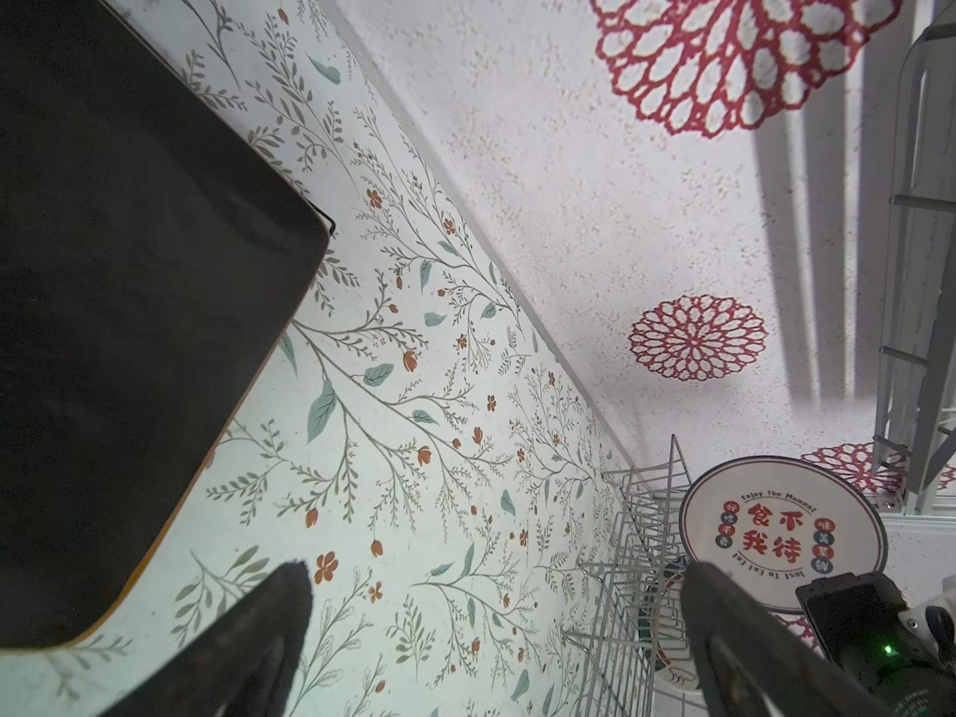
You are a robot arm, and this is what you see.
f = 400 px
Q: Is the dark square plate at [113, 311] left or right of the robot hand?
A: Left
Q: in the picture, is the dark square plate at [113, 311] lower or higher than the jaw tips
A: Higher
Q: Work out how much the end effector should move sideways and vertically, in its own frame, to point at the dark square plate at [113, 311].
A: 15.2 centimetres left / 3.1 centimetres up
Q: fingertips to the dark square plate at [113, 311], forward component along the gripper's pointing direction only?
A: 9.2 centimetres
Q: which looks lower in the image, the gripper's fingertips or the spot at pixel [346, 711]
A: The spot at pixel [346, 711]
